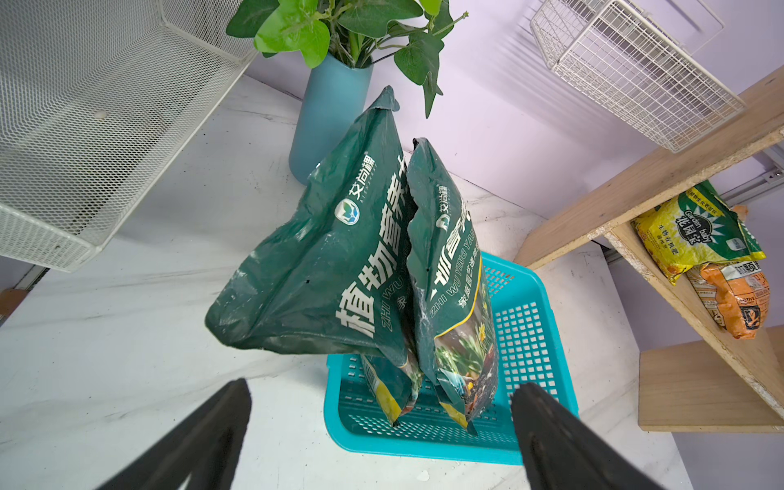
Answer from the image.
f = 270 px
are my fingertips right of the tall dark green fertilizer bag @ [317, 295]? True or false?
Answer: true
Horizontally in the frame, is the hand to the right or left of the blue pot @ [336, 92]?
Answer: right
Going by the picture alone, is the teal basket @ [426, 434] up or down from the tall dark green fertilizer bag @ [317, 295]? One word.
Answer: down
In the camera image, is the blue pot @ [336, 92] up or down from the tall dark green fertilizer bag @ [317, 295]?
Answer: up
